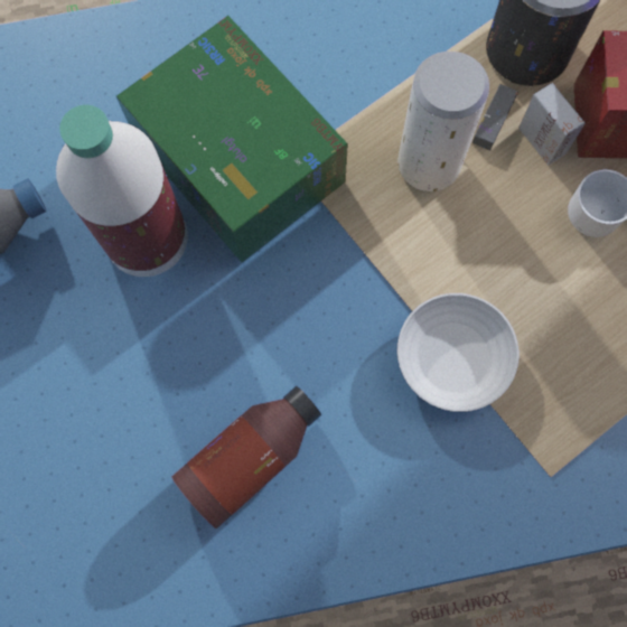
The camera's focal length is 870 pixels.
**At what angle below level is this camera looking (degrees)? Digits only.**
75

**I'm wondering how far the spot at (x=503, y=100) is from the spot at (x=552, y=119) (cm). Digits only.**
6.4

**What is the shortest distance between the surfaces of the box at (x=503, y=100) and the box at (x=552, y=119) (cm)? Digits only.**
1.3

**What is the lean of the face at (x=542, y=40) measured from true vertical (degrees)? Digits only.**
0

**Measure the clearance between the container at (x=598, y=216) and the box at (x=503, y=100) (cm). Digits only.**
7.8

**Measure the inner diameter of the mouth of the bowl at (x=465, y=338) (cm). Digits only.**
9.0

